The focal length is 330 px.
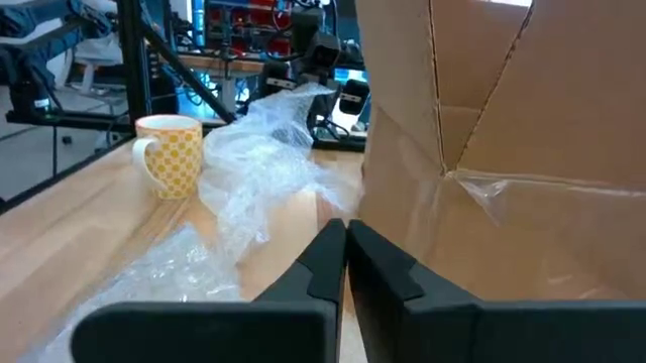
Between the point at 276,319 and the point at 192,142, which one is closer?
the point at 276,319

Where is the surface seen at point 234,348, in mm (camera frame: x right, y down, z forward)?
(-10, 18, 36)

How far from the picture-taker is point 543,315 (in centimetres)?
3.5

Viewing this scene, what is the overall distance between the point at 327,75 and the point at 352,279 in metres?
0.520

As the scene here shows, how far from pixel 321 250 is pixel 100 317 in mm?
51

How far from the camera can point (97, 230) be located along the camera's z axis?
0.380m

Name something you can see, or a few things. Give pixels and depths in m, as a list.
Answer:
- yellow-dotted white mug [173, 151]: 0.408 m

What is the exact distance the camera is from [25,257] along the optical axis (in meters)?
0.328

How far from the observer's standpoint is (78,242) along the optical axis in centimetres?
35.8

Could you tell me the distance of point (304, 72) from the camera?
0.572 meters

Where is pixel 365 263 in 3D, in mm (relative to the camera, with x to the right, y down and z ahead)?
(10, 20, 79)

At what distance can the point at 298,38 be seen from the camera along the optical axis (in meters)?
0.575

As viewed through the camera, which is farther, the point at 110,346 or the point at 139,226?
the point at 139,226

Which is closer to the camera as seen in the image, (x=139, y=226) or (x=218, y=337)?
(x=218, y=337)

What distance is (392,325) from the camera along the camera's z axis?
6.2 centimetres

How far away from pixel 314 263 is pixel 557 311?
0.046 meters

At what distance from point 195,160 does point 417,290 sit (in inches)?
16.74

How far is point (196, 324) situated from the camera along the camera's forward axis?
0.114 ft
